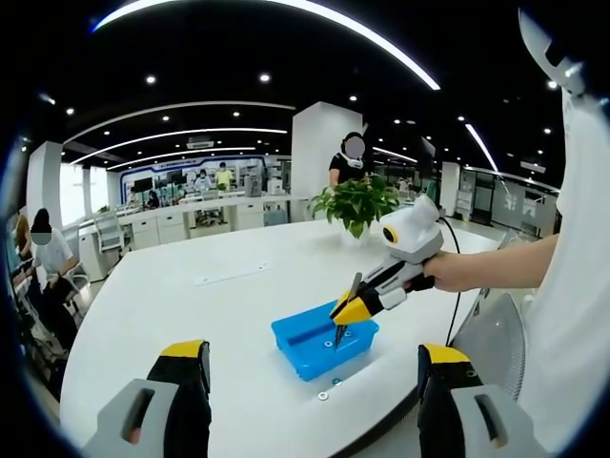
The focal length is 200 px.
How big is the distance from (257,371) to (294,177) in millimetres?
3690

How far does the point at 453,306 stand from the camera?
458mm

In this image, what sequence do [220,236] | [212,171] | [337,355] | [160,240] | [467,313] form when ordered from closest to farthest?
[337,355]
[467,313]
[220,236]
[160,240]
[212,171]

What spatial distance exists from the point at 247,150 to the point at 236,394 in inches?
236.81

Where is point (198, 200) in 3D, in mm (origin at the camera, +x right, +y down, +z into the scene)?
(-2458, -987, 3597)

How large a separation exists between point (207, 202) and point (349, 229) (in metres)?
2.776

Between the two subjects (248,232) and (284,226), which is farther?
(284,226)

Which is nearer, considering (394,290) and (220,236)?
(394,290)

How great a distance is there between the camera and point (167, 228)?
202.4cm

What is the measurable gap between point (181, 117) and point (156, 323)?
457.0 centimetres

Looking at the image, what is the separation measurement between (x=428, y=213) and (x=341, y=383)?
0.287m

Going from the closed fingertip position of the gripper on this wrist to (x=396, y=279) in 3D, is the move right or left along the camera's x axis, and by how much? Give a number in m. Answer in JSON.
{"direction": "right", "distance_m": 0.097}

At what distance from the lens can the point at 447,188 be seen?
5.342 metres

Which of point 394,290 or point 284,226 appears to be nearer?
point 394,290

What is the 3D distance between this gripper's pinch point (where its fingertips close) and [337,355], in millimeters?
217

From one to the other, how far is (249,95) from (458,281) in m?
3.852

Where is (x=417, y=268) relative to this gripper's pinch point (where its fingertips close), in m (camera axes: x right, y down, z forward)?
(0.124, -0.033, 0.115)

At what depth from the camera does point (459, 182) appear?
5.145 metres

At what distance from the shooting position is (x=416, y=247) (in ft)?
0.738

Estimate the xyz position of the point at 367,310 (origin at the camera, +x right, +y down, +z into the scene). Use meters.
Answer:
(0.063, 0.077, 0.236)

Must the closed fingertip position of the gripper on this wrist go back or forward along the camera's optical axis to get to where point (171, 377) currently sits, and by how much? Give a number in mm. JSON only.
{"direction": "back", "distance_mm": 59}

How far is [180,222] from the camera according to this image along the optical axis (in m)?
2.124

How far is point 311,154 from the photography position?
3.074m

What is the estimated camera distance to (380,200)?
0.789 meters

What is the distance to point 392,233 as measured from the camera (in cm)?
24.6

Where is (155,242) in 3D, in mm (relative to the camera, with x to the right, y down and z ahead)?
(-2049, -70, 1963)

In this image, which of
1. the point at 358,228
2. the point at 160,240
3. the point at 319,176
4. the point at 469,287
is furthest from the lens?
the point at 319,176
